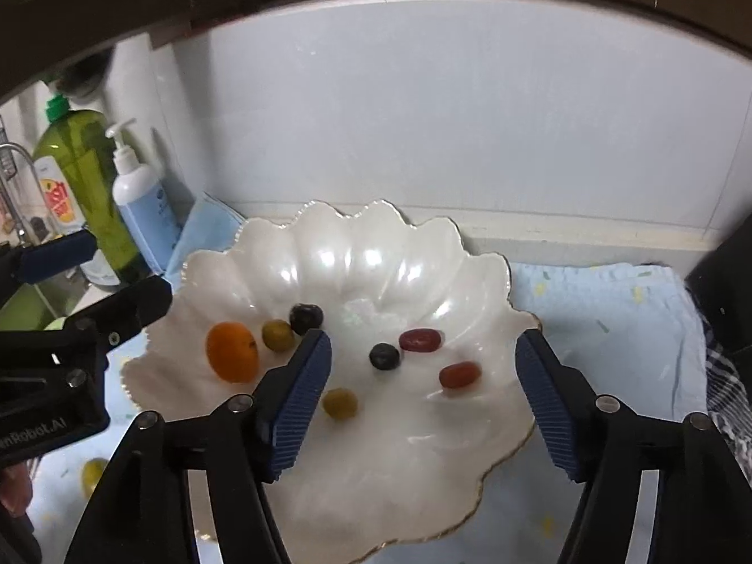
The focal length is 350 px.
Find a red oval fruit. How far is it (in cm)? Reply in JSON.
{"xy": [419, 339], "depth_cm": 25.0}
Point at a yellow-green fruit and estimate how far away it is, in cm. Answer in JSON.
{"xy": [340, 404], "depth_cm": 20.4}
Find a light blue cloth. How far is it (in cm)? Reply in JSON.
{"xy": [599, 302], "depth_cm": 27.8}
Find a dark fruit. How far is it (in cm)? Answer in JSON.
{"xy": [384, 356], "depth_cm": 24.1}
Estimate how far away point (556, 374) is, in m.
0.089
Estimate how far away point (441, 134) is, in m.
0.275
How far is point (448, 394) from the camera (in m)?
0.223
